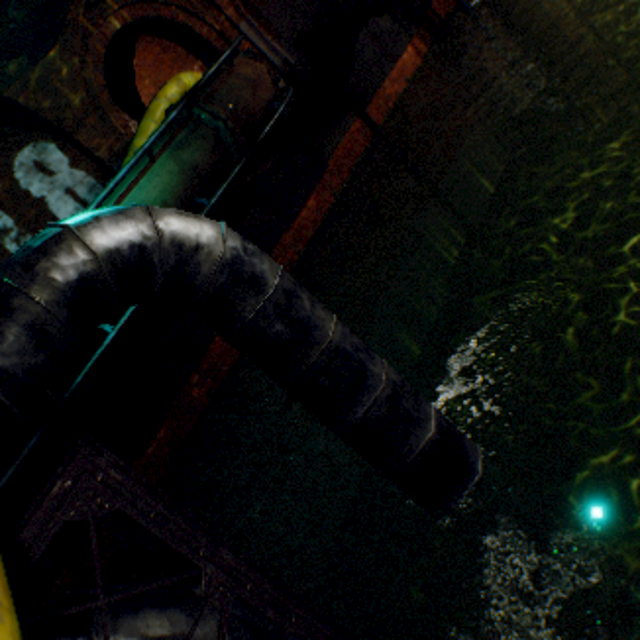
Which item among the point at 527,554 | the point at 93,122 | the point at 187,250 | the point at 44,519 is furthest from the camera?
the point at 93,122

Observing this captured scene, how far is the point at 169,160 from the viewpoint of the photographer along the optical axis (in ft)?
25.5

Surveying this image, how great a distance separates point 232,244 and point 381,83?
10516 millimetres

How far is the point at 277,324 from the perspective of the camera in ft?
12.9

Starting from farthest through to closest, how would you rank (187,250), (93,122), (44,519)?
(93,122) → (187,250) → (44,519)

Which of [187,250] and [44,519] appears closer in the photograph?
[44,519]

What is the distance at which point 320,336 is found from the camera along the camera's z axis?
4.06 meters

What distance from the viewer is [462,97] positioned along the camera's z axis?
1487 centimetres

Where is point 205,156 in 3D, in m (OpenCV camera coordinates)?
(-1.54, -2.15, 8.04)

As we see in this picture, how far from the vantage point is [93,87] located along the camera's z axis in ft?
38.3

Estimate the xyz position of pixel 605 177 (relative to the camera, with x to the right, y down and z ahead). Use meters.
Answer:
(5.48, -2.84, 13.62)

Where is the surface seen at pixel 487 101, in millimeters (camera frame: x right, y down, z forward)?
(3799, -5197, 15751)

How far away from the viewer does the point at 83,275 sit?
3.19 meters

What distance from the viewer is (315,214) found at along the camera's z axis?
1157 centimetres

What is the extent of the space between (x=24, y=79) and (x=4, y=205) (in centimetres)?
216

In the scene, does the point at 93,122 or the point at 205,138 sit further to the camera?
the point at 93,122

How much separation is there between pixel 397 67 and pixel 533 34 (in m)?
2.83

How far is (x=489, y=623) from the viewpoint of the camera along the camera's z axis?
8.66 metres

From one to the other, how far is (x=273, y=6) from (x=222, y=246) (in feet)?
58.9

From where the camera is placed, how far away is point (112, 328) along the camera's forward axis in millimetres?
6751

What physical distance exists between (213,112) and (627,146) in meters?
9.45

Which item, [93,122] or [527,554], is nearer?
[527,554]

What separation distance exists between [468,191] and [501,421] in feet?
18.4
